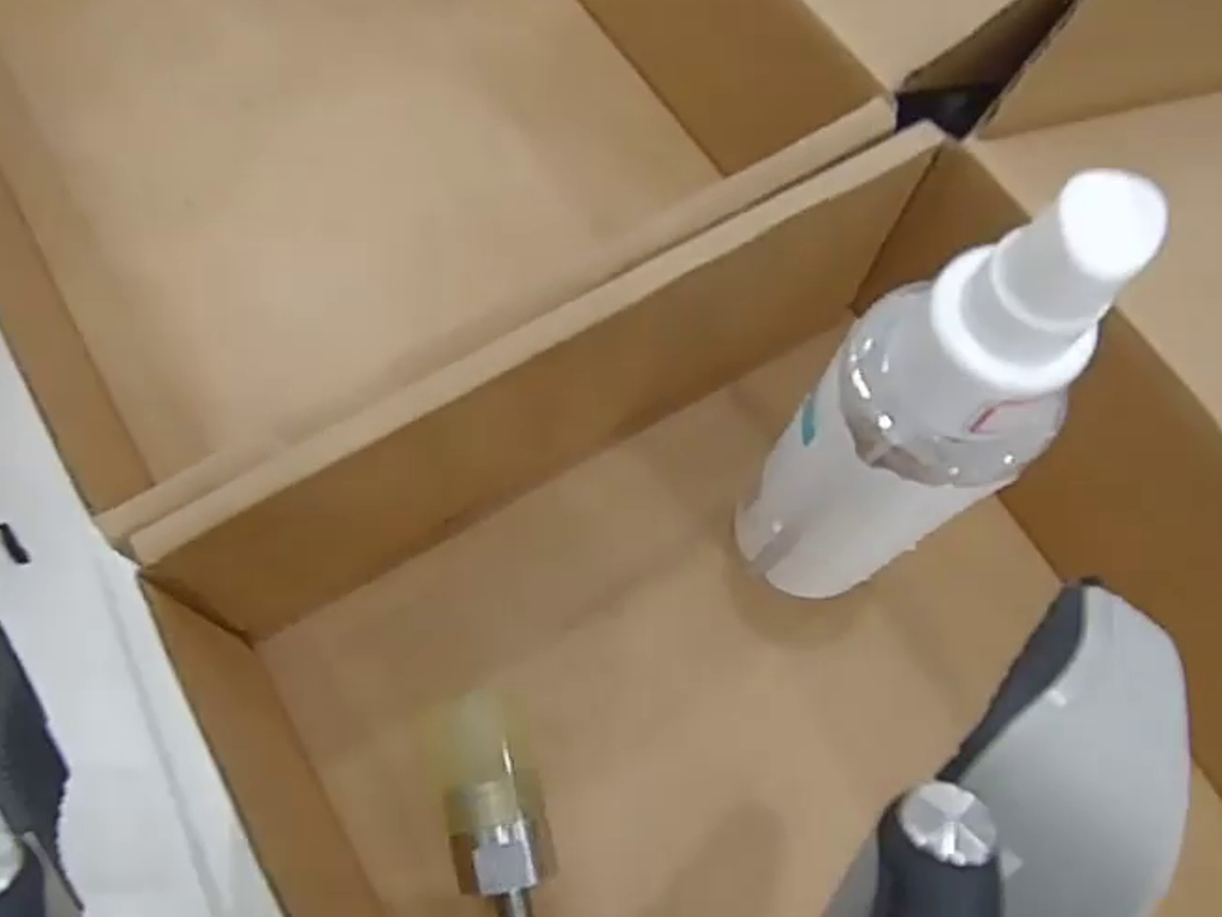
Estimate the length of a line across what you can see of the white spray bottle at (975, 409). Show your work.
True span: about 3.9 cm
Edge pixels: (894, 288), (1020, 475)
Span in pixels = sqrt((1020 - 894)^2 + (475 - 288)^2) = 225 px
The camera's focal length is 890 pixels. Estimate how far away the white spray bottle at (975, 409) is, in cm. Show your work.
Depth = focal length * true span / span in pixels = 890 * 3.9 / 225 = 15.4 cm
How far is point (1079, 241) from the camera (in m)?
0.112
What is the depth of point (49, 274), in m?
0.281
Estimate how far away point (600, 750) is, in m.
0.232
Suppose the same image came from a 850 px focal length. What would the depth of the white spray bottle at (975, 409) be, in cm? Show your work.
Depth = focal length * true span / span in pixels = 850 * 3.9 / 225 = 14.7 cm
